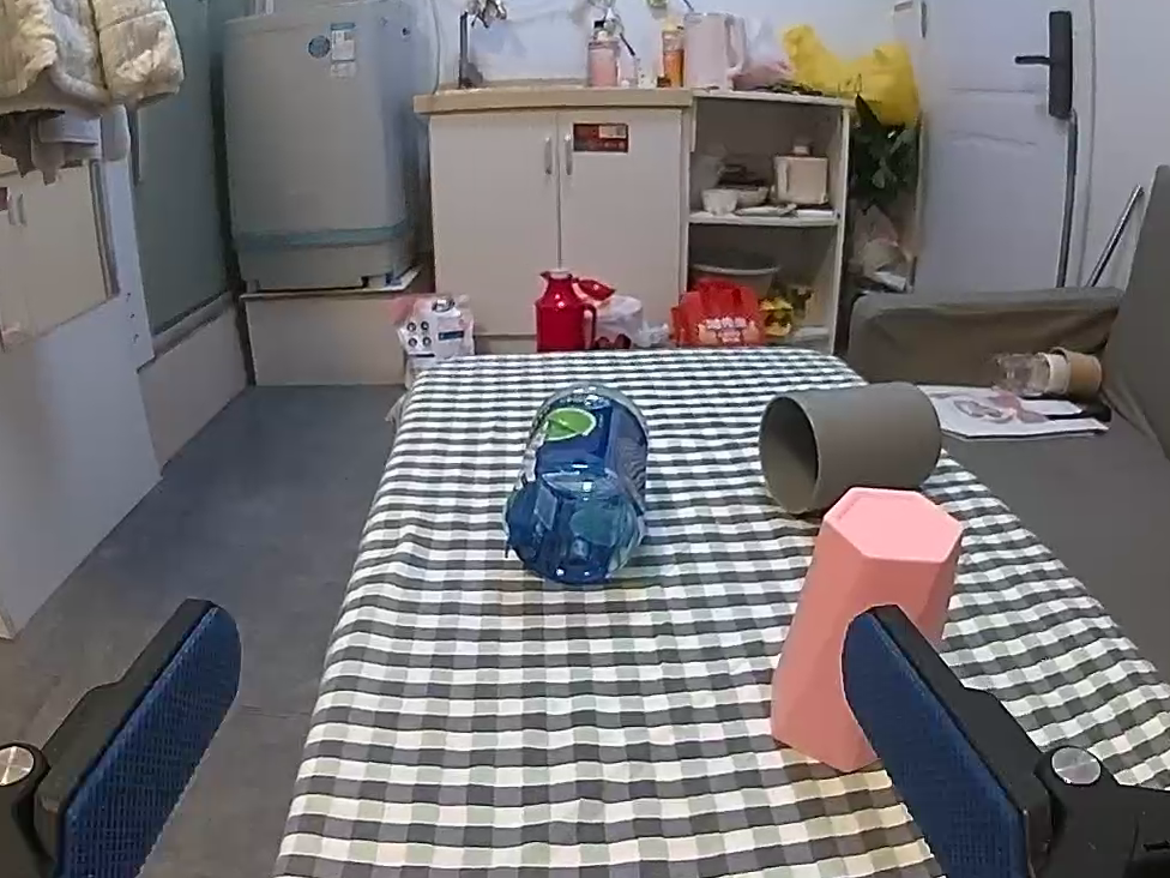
If the pink hexagonal cup near (842, 591) is handed over to where the blue cup near (582, 503) sits, which way does it travel in the image, left or right?
Left.
Sweeping your eyes left to right across the picture, which one do you see second, the pink hexagonal cup near (842, 591) or the blue cup near (582, 503)?
The pink hexagonal cup.
Would lifting the grey cup near (855, 445) straight up in the picture leave it on the right side of the image?
Yes.
